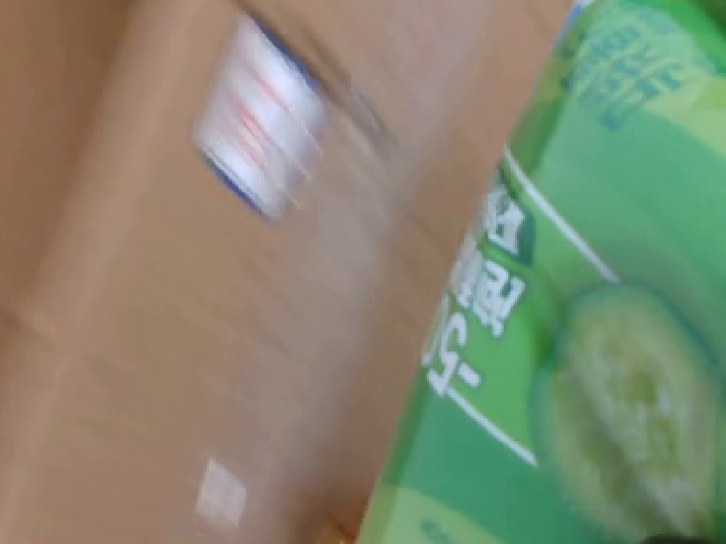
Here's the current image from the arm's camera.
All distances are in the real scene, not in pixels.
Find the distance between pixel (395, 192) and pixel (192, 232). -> About 8.8cm
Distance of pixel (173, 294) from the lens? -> About 27.9cm
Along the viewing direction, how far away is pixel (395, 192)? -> About 35.2cm
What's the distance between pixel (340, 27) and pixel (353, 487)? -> About 14.1cm
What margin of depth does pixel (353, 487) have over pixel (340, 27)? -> About 4.9cm
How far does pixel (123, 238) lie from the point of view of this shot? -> About 26.5cm
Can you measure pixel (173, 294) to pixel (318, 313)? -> About 5.7cm
